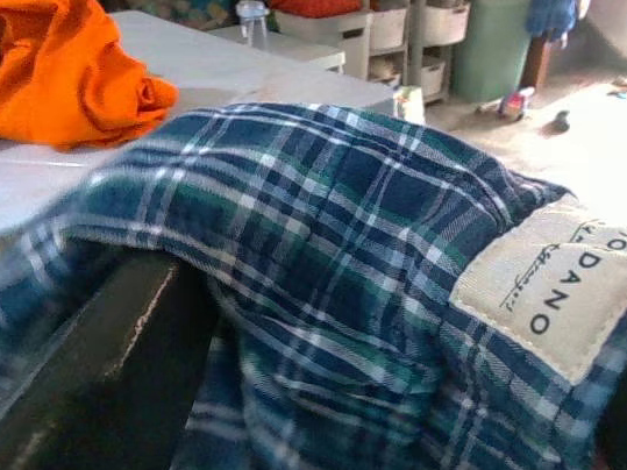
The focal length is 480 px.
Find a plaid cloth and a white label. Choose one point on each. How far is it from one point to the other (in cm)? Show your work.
Plaid cloth: at (335, 222), depth ≈ 8.4 cm
White label: at (554, 284), depth ≈ 6.9 cm
Offset across the image ≈ 3.3 cm
Depth offset = 8.4 - 6.9 = 1.5 cm
Total distance = √(offset across the image² + depth offset²) = √(3.3² + 1.5²) = 3.6 cm
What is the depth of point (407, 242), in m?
0.08
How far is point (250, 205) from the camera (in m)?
0.08
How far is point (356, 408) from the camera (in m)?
0.09
